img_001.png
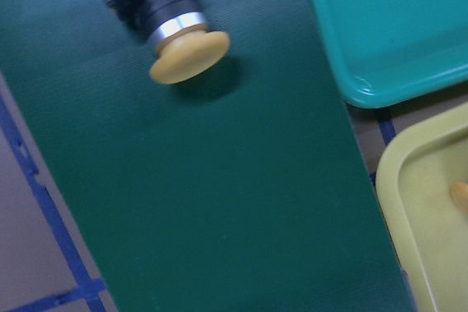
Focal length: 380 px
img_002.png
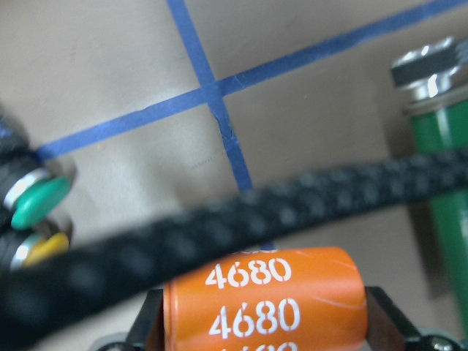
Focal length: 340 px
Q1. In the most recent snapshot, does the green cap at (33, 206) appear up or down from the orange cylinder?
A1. Up.

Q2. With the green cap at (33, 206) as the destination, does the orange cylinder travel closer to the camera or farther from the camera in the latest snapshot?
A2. Farther.

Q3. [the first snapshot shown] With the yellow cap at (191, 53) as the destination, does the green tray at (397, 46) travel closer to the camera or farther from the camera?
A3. Closer.

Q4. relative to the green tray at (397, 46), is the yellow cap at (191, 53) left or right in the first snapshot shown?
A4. Left.

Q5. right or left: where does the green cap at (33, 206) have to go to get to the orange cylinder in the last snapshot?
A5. Right.

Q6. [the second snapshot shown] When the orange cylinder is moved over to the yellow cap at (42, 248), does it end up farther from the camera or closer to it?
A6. Farther.

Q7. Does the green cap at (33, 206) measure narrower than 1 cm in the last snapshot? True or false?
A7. False.

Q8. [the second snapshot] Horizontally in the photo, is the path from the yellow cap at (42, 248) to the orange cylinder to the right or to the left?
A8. Right.

